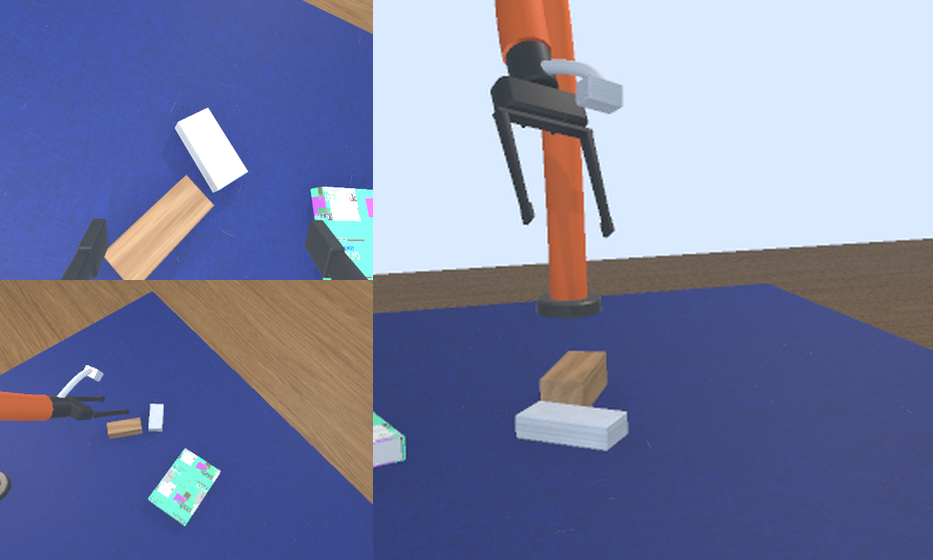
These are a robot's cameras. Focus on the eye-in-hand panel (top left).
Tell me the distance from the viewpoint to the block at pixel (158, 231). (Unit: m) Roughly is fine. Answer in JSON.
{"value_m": 0.23}
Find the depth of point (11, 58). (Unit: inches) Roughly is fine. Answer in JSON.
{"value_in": 11}
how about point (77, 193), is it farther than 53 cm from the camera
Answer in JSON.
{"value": false}
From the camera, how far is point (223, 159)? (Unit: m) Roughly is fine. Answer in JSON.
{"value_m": 0.28}
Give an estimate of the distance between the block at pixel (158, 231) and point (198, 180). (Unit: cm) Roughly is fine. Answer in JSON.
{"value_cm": 8}
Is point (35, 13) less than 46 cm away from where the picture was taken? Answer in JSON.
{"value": true}
